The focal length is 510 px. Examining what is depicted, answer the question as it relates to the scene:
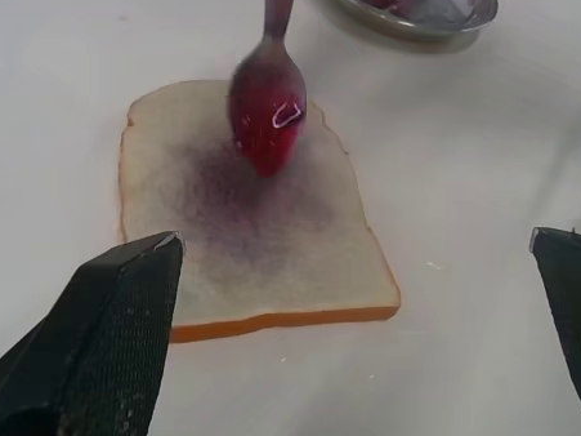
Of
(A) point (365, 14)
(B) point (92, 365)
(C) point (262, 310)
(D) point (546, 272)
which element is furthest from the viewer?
(A) point (365, 14)

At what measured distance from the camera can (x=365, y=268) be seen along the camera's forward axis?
205 mm

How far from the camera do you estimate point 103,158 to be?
23.5cm

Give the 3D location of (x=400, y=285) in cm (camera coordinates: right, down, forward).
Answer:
(4.8, 3.0, 22.3)

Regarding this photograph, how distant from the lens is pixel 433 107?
0.30 meters

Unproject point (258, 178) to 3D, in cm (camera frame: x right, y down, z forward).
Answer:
(-1.4, -1.7, 22.4)

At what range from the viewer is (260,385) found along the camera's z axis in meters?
0.19

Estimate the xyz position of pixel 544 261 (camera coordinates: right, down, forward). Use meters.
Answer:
(0.049, 0.008, 0.095)

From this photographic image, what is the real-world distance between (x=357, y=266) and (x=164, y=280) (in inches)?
4.78

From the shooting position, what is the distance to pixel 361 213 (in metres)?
0.22

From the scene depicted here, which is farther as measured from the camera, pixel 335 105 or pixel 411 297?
pixel 335 105

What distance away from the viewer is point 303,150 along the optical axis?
23.9 centimetres

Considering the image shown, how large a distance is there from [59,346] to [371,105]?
0.835ft

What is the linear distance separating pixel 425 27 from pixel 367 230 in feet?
0.58

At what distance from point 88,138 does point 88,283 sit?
0.597 feet

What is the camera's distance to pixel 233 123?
201mm

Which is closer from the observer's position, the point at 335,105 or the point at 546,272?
the point at 546,272

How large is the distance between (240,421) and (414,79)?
0.761 feet

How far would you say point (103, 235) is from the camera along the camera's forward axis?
211mm

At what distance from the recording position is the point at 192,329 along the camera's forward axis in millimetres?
181

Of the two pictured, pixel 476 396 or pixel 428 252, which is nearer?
pixel 476 396

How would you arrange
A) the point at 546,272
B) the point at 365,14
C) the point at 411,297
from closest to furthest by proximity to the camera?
the point at 546,272, the point at 411,297, the point at 365,14

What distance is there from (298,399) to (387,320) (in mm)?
51
